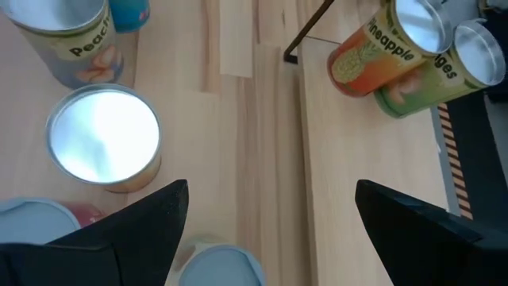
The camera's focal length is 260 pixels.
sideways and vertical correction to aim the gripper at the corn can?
Move 10.6 cm to the left and 0.1 cm up.
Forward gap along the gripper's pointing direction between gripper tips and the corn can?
Approximately 5.8 cm.
